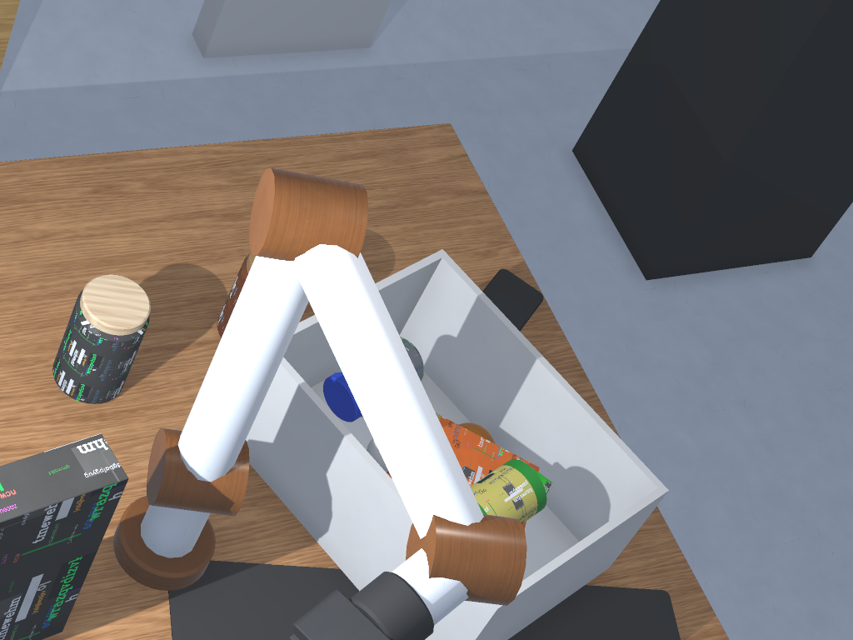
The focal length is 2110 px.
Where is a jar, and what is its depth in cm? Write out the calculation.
Location: (102, 339)
Edges: (79, 400), (125, 277)
Size in pixels = √((125 - 79)² + (400 - 277)²) = 131 px
Actual size ≈ 15.8 cm
Distance from the camera = focal length × actual size / size in pixels = 2110 × 15.8 / 131 = 254.5 cm
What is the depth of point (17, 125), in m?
3.84
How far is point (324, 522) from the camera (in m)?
2.40
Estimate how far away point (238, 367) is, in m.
2.06
